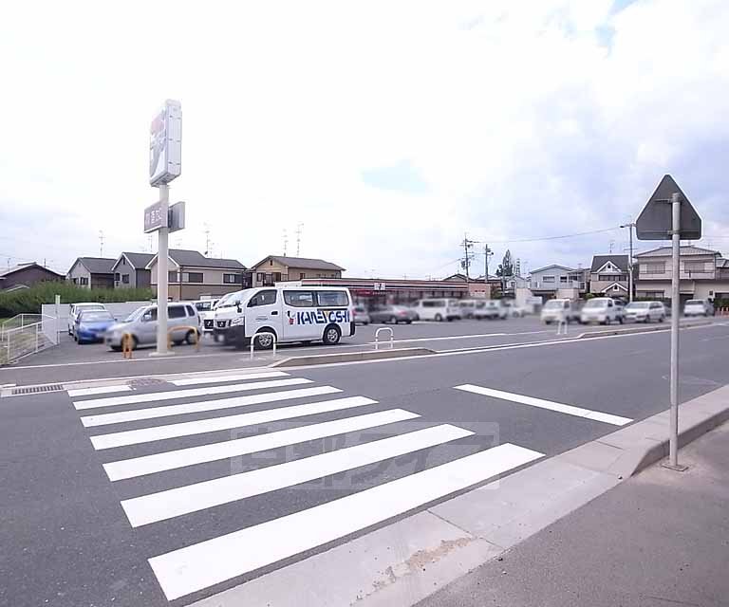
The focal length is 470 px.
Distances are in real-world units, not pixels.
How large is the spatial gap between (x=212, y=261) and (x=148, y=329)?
3124cm

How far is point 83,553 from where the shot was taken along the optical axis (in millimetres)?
2928

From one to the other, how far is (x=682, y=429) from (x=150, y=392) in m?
7.47

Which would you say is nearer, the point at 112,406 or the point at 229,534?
the point at 229,534

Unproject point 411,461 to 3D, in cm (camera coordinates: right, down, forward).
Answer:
(45, 151, 452)

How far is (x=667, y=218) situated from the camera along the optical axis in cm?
435

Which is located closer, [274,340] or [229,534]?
[229,534]

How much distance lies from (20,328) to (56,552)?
1343cm

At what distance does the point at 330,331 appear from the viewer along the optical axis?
16.2 m

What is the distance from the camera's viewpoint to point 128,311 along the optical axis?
28688 mm

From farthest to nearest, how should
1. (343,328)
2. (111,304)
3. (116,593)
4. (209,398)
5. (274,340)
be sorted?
(111,304)
(343,328)
(274,340)
(209,398)
(116,593)

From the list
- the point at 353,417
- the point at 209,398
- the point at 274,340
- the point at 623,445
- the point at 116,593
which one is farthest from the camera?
the point at 274,340

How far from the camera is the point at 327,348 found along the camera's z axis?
48.3 ft

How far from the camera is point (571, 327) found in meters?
4.73

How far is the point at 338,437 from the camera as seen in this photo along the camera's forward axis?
206 inches

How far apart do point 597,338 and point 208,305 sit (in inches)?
684

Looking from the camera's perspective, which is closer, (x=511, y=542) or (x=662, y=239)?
(x=511, y=542)

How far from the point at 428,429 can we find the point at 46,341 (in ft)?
53.6

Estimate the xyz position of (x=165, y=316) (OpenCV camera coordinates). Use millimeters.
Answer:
(-5673, 366, 13453)

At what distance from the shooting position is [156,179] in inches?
542

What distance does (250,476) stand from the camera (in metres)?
4.14

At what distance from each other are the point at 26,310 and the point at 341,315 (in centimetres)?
2898

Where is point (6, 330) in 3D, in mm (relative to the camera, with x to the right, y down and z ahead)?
(-9717, 734, 12789)
